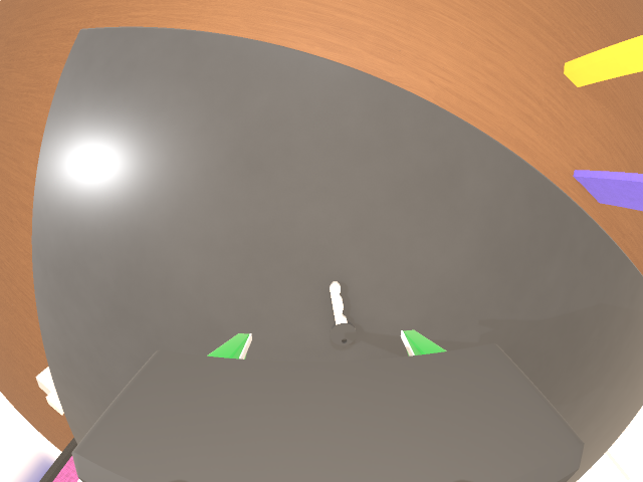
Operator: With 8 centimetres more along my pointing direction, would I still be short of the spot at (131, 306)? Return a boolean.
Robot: False
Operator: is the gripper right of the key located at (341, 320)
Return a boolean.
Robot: False
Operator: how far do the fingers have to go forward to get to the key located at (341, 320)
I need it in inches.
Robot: 1.5
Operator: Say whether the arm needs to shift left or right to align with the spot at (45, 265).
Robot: left
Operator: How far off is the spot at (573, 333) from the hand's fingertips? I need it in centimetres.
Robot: 27.7
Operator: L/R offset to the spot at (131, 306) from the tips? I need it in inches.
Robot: left by 6.4
